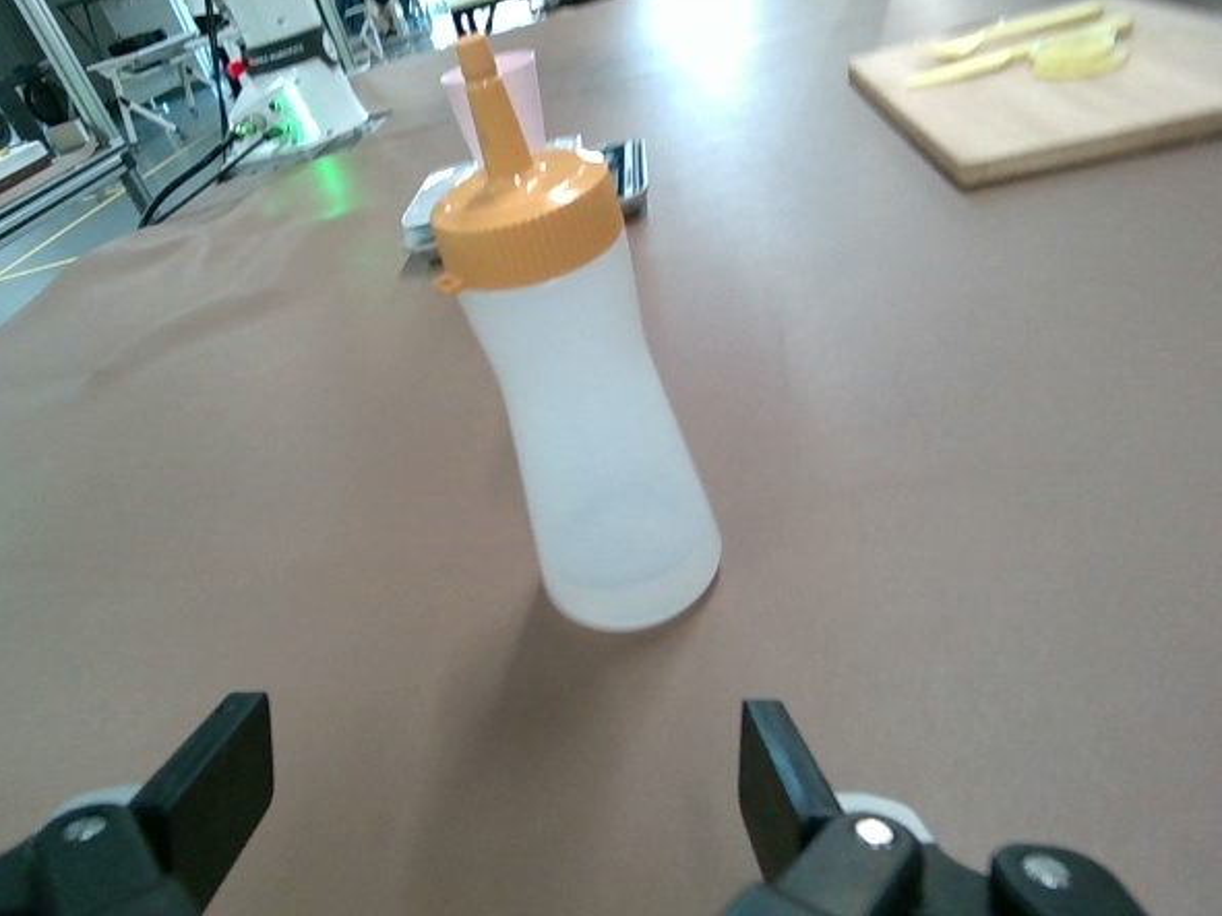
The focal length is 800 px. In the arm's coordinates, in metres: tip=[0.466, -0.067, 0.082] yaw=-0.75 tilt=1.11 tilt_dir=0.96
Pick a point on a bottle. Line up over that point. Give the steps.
Bottle: at (530, 232)
Going straight down, the gripper lands at: (614, 909)
Offset right in the image: about 0.020 m (measured in the arm's xy plane; from this camera angle, the point appears left of the landing spot)
Offset up in the image: about 0.097 m
Image right, in the arm's axes = (cos(yaw), sin(yaw)) = (cos(-0.75), sin(-0.75)) = (0.732, -0.682)
Image up, in the arm's axes = (-sin(yaw), cos(yaw)) = (0.682, 0.732)
Move = offset right * image right + offset up * image up = 0.020 * (0.732, -0.682) + 0.097 * (0.682, 0.732) = (0.081, 0.057) m
Target = tip + move = (0.466, -0.067) + (0.081, 0.057) = (0.547, -0.010) m
Length of the move = sqrt(0.081^2 + 0.057^2) = 0.099 m
Lined up to begin with (within 0.02 m)? 0.099 >= 0.02, so no
